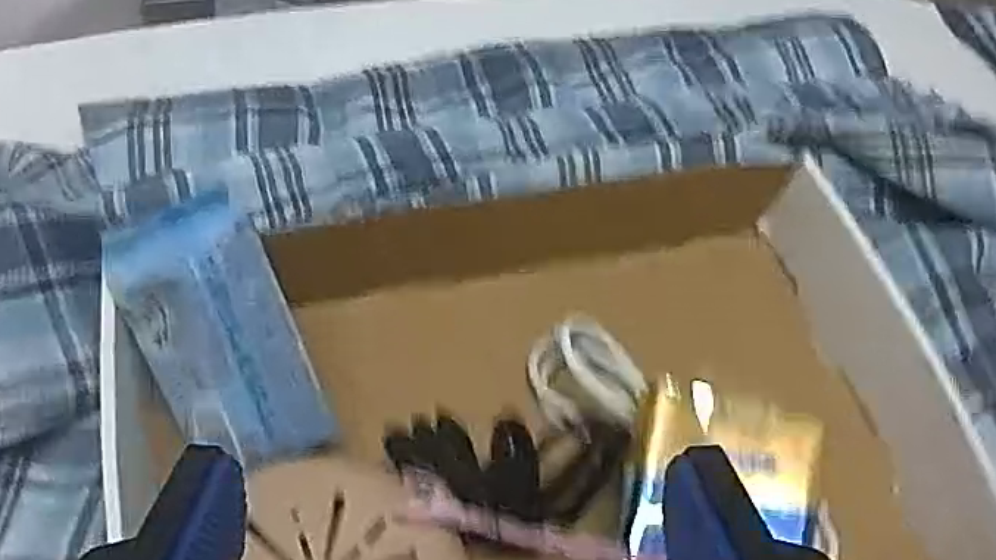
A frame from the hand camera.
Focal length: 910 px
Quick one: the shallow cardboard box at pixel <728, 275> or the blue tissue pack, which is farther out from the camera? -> shallow cardboard box
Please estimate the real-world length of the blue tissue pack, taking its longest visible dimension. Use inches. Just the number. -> 2.9
